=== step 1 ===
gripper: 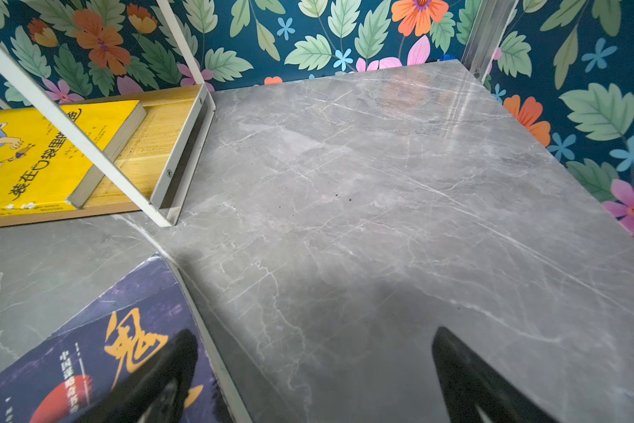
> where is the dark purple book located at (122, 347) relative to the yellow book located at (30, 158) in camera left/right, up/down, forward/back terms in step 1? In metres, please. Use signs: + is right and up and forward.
[+0.154, -0.128, -0.081]
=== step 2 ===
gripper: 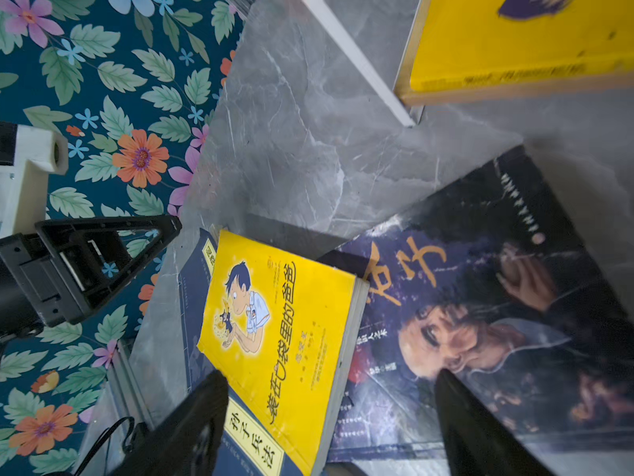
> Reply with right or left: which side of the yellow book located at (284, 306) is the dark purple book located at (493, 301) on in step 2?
right
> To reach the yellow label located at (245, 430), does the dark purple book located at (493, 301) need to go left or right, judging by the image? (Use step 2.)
left
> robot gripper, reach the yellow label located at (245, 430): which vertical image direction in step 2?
down
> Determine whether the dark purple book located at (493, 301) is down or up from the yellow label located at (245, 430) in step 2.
up
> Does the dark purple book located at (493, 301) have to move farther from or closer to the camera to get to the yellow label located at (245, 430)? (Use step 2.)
farther
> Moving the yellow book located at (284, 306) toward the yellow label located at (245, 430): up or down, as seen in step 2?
down
